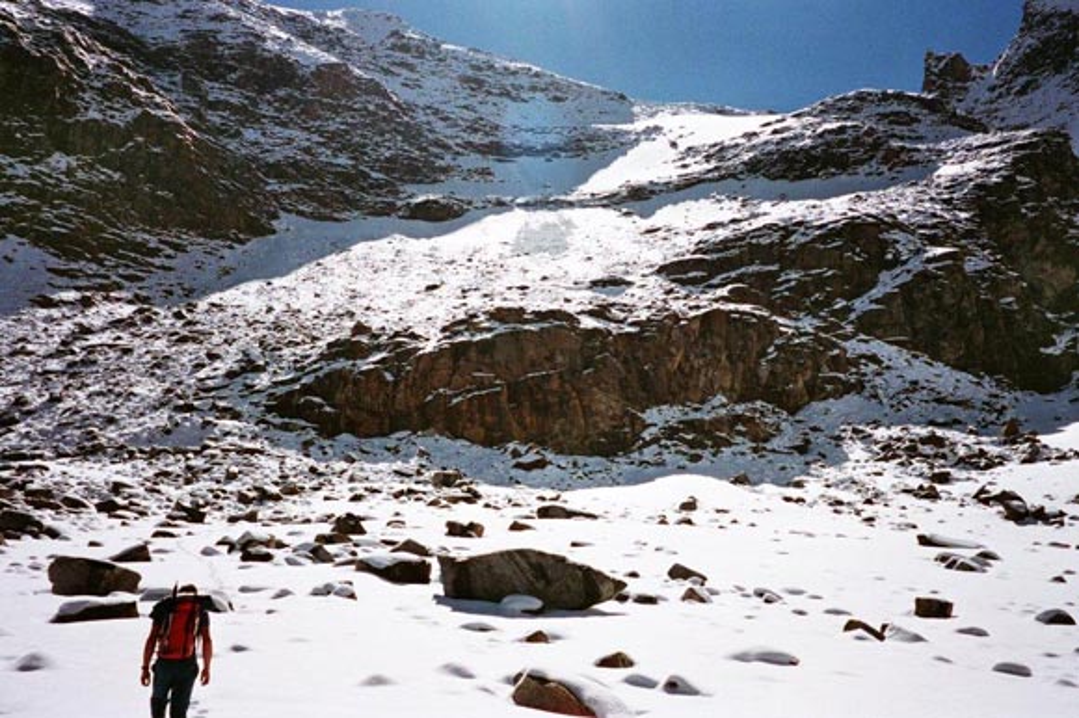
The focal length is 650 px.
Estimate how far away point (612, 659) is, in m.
5.45
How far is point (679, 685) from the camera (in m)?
4.92
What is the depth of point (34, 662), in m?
4.69
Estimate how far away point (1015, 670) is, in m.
5.93
